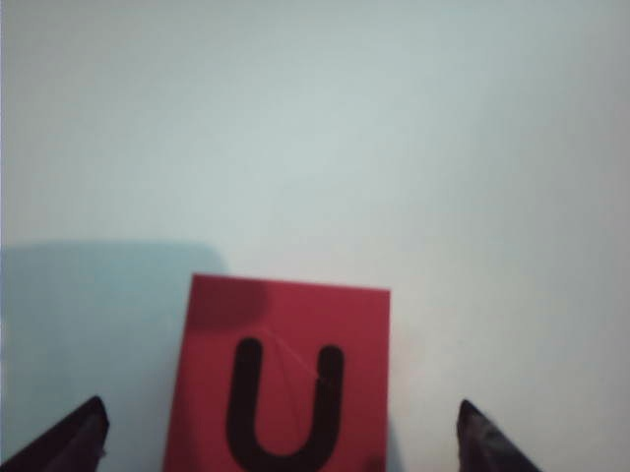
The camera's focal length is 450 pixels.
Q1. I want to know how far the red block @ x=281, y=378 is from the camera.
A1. 10.5 cm

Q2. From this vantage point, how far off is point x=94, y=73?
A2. 17.3 cm

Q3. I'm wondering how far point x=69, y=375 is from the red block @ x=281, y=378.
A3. 8.7 cm

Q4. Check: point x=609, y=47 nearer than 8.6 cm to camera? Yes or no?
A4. no

